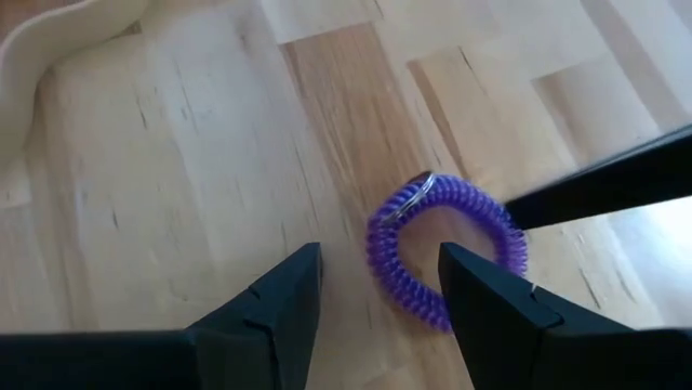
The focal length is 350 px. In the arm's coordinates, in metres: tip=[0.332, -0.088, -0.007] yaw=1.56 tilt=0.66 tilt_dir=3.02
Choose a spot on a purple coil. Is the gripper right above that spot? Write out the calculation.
Purple coil: at (452, 193)
Going straight down, the gripper lands at: (386, 254)
Gap right in the picture ≈ 0.021 m
Gap up in the picture ≈ 0.019 m
Picture right, in the arm's axes = (cos(yaw), sin(yaw)) = (cos(1.56), sin(1.56)) = (0.011, 1.000)
Picture up, in the arm's axes = (-sin(yaw), cos(yaw)) = (-1.000, 0.011)
Move = gap right × picture right + gap up × picture up = 0.021 × (0.011, 1.000) + 0.019 × (-1.000, 0.011) = (-0.019, 0.021) m
Goal = tip + move = (0.332, -0.088) + (-0.019, 0.021) = (0.313, -0.067) m
Distance to move = √((-0.019)² + 0.021²) = 0.028 m
Lined up (within 0.02 m)? 0.028 ≥ 0.02, so no
